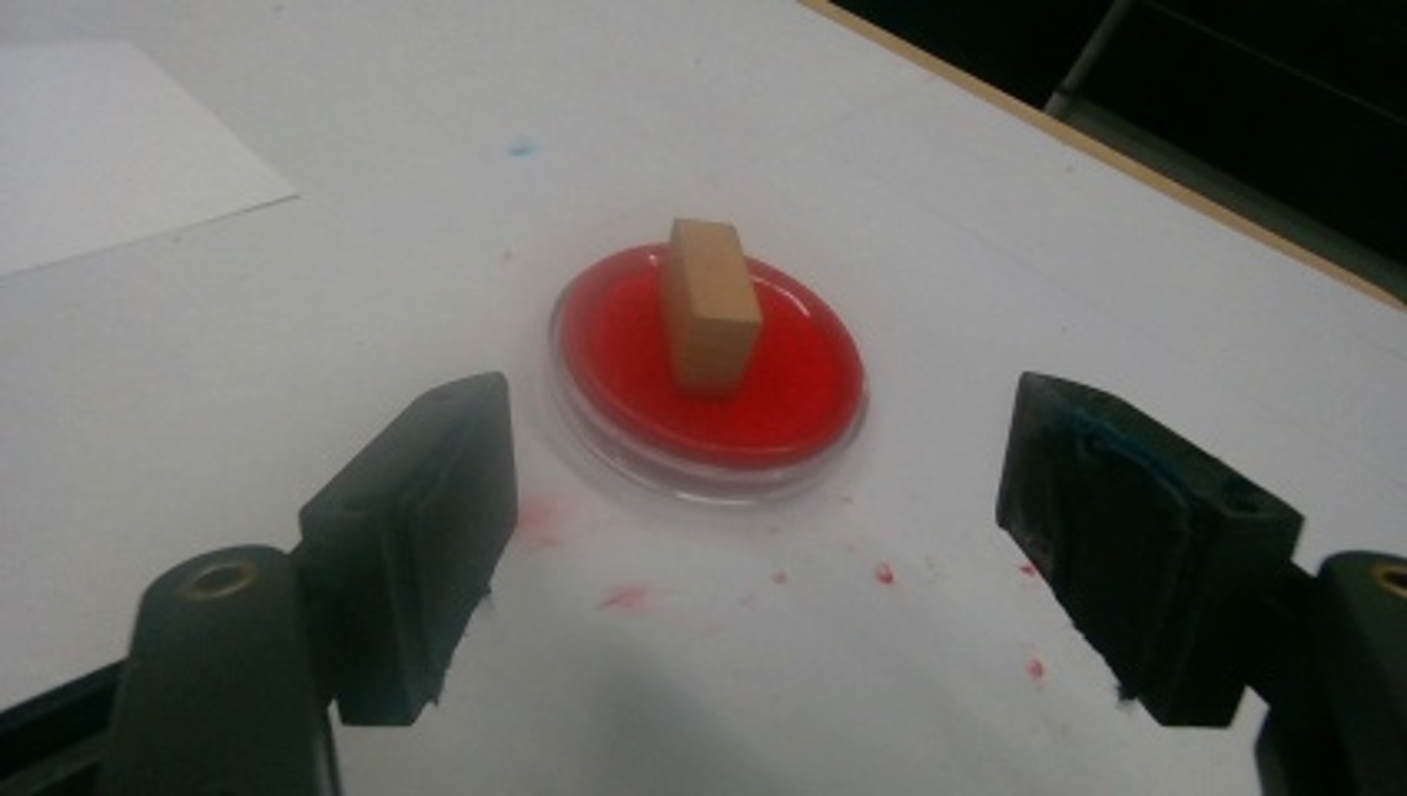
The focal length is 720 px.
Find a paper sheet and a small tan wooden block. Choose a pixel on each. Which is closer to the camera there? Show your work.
Paper sheet: at (124, 167), depth ≈ 18.7 cm
Small tan wooden block: at (711, 296), depth ≈ 14.9 cm
Depths: 14.9 < 18.7
Closer: small tan wooden block
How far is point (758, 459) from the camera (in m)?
0.15
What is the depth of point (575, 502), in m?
0.15
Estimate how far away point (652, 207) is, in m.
0.24
